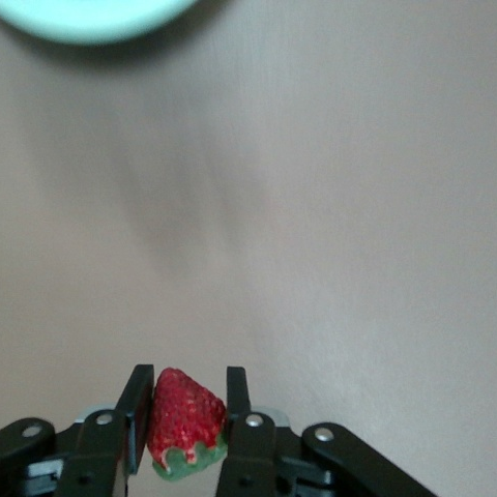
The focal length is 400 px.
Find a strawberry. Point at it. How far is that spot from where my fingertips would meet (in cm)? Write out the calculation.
Where the fingertips would meet: pixel (189, 404), depth ≈ 16.4 cm
Strawberry: pixel (186, 418), depth ≈ 12.8 cm
Ahead = object depth - fingertip depth = 12.8 - 16.4 = -3.6 cm
Right of the fingertips ≈ 0.2 cm
Down from the fingertips ≈ -0.9 cm
Straight-line distance = √(ahead² + right² + down²) = √((-3.6)² + 0.2² + (-0.9)²) = 3.7 cm
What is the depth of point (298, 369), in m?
0.267
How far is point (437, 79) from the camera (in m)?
0.237
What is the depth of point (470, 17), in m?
0.231
